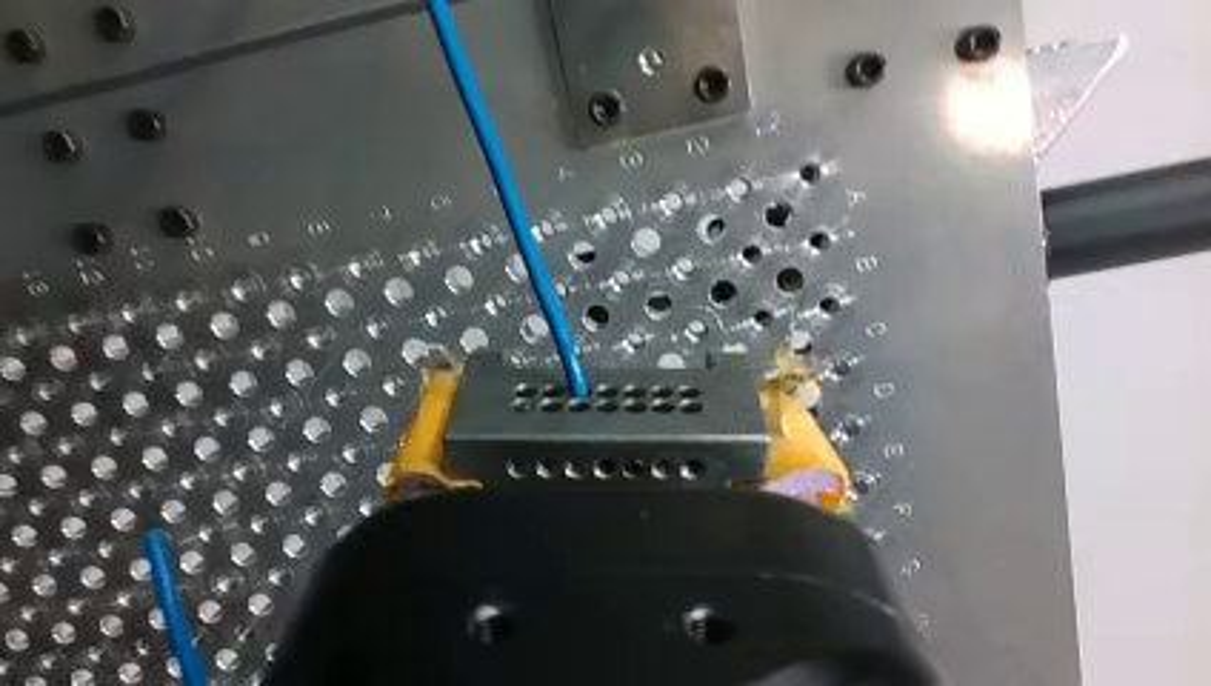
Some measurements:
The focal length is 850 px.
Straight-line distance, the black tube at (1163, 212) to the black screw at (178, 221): 12.2 inches.
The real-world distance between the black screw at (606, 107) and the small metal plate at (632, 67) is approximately 0.5 inches.
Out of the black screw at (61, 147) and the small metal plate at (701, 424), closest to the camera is the small metal plate.
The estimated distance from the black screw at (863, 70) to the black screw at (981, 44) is 1.2 inches.
